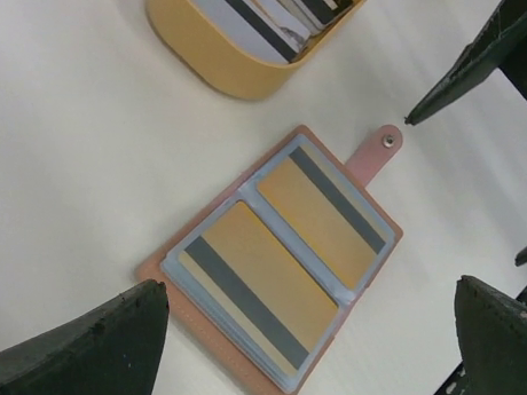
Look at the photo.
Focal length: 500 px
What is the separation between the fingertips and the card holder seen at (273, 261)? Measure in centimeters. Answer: approx. 12.5cm
